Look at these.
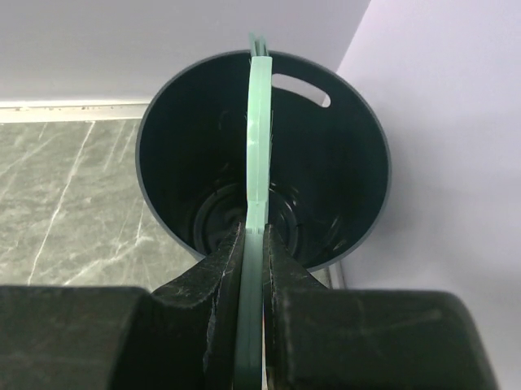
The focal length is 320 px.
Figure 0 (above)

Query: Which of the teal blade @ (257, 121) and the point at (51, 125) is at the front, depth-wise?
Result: teal blade @ (257, 121)
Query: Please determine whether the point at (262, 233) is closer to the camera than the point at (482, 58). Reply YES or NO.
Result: YES
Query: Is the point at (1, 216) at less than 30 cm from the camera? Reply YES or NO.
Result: NO
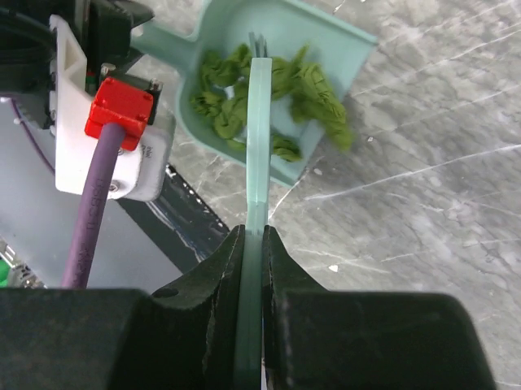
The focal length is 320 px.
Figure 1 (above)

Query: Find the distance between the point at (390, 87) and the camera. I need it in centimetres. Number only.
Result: 24.6
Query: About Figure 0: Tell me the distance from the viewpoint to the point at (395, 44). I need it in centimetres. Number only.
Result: 33.2
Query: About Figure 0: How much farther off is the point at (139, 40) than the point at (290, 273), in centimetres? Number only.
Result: 32.5
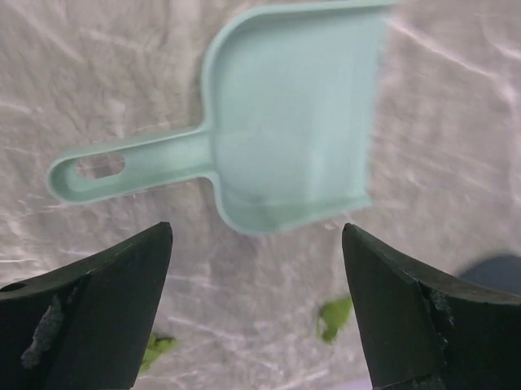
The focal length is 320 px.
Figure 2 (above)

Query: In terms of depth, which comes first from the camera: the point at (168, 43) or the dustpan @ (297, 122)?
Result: point at (168, 43)
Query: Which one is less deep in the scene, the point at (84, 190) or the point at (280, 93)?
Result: point at (84, 190)
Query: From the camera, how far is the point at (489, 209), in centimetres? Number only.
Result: 32.9
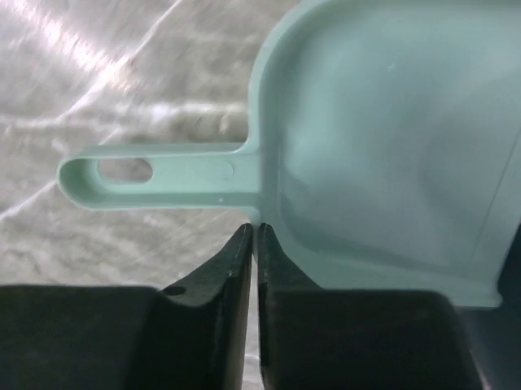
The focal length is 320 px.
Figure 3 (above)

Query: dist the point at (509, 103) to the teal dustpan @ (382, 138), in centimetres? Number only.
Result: 5.5
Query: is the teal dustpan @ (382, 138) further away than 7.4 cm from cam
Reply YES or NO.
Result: YES
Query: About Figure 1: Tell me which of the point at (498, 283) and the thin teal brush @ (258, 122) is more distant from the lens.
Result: point at (498, 283)
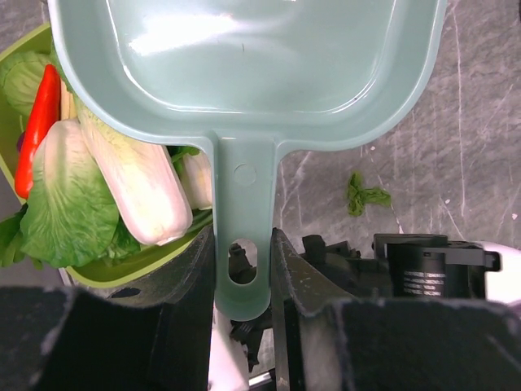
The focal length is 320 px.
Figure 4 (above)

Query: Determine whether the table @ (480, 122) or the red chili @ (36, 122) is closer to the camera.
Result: red chili
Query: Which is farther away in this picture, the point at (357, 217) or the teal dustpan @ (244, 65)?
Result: point at (357, 217)
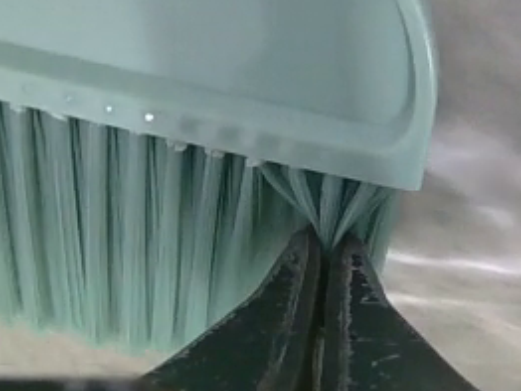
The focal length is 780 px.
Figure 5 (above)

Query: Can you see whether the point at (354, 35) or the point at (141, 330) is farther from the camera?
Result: point at (141, 330)
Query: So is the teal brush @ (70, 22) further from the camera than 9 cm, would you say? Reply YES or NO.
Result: YES
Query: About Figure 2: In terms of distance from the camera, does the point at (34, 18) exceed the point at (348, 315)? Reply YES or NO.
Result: NO
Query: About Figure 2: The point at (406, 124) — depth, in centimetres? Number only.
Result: 24.7
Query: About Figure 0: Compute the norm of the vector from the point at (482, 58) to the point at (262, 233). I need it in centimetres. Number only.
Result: 22.1
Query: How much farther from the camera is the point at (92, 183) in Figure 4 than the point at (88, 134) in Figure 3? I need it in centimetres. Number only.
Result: 19.7
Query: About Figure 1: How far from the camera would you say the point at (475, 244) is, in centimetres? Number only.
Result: 26.3
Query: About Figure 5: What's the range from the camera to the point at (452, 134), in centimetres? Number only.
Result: 13.7
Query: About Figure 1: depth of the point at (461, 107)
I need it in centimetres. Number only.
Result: 23.1
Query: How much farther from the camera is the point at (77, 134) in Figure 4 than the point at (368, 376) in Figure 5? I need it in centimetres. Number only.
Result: 28.3
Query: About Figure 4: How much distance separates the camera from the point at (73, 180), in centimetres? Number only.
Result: 35.1
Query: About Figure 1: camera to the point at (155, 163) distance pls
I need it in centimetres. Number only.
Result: 14.3
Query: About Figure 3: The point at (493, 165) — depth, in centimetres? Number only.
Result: 15.3
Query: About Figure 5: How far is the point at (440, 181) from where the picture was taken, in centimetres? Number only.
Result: 14.4
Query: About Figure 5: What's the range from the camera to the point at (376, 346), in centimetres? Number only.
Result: 9.3
